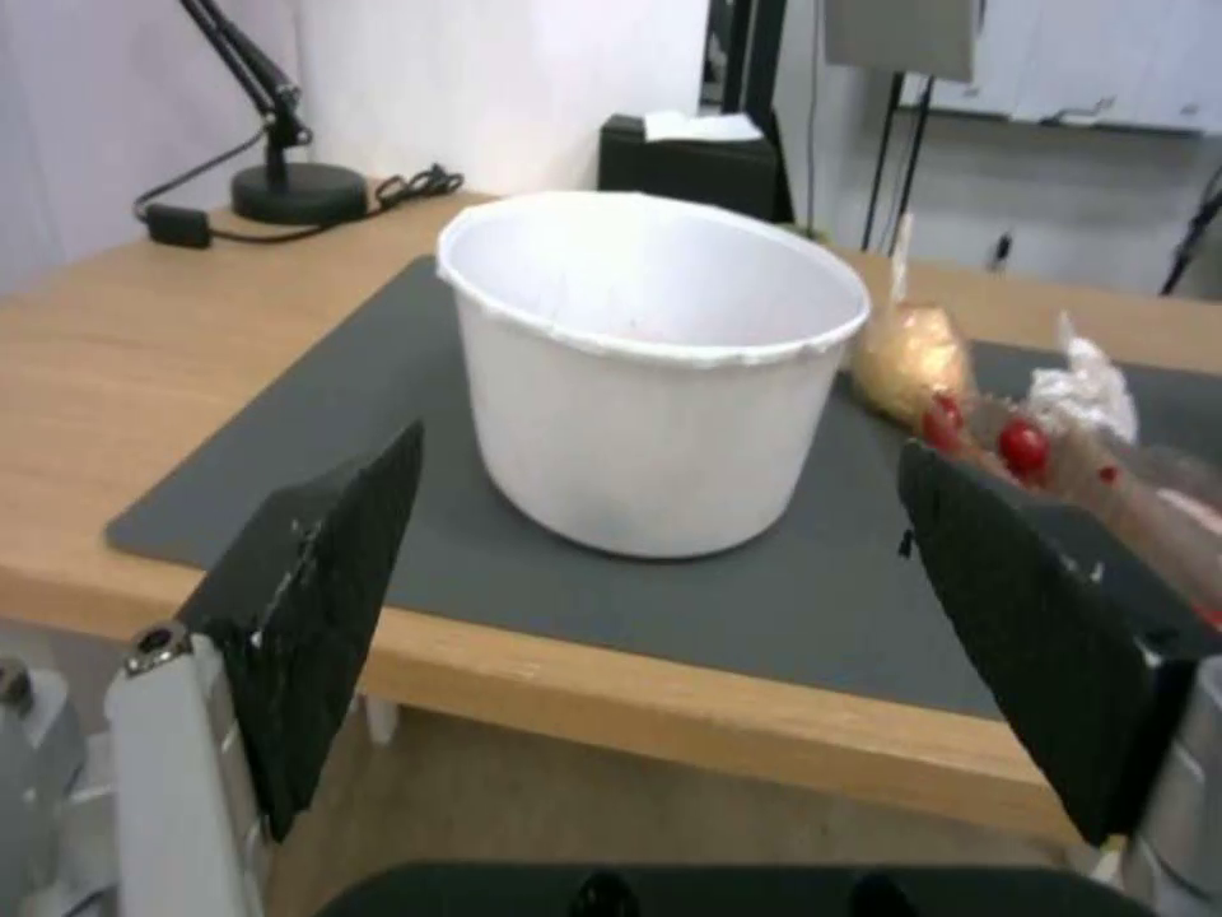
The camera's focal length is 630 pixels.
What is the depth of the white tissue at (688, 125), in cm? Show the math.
Real size ≈ 13.1 cm
Opposite edges: (644, 126), (754, 125)
Size in the image = sqrt((754 - 644)^2 + (126 - 125)^2) = 110 px
Depth = focal length * real size / size in the image = 630 * 13.1 / 110 = 75.0 cm
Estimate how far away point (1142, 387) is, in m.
0.554
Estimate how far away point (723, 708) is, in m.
0.265
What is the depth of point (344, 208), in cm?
68.8
